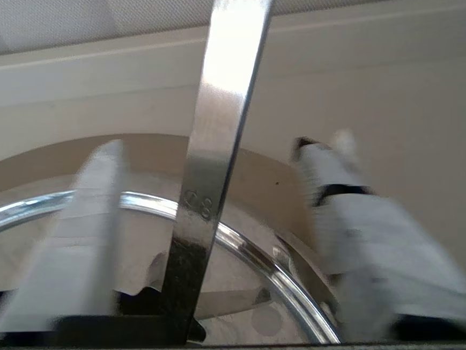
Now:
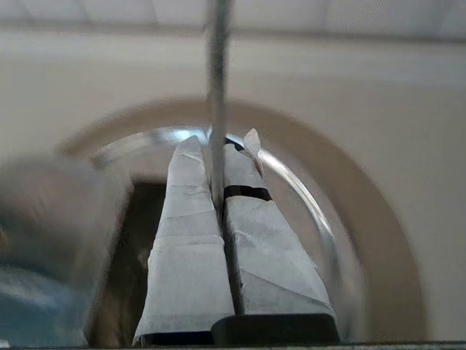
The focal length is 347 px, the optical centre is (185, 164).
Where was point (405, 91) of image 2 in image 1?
[382, 64]
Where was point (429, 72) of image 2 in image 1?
[407, 31]
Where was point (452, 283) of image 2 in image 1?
out of view
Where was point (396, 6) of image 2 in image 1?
out of view
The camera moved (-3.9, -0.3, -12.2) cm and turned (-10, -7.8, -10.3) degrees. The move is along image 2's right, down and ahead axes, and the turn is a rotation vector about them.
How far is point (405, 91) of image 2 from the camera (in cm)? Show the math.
Match in image 1: (382, 64)
Lens distortion: small
Without the rotation = (382, 64) rotated by (10, 7.8, 10.3) degrees = (490, 29)
Parallax in x = 490 - 405 = 85 px
Pixels from centre = 490 - 185 = 305 px
Depth = (focal length × move right - pixels from centre × move ahead) / parallax = (347 × (-3.9) - 305 × (-12.2)) / 85 = (-1353.3 - (-3721)) / 85 = 2367.7 / 85 = 27.9 cm
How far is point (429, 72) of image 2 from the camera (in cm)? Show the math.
Match in image 1: (407, 31)
Lens distortion: small
Without the rotation = (407, 31) rotated by (10, 7.8, 10.3) degrees = (535, -8)
Parallax in x = 535 - 429 = 106 px
Pixels from centre = 535 - 185 = 350 px
Depth = (focal length × move right - pixels from centre × move ahead) / parallax = (347 × (-3.9) - 350 × (-12.2)) / 106 = (-1353.3 - (-4270)) / 106 = 2916.7 / 106 = 27.5 cm
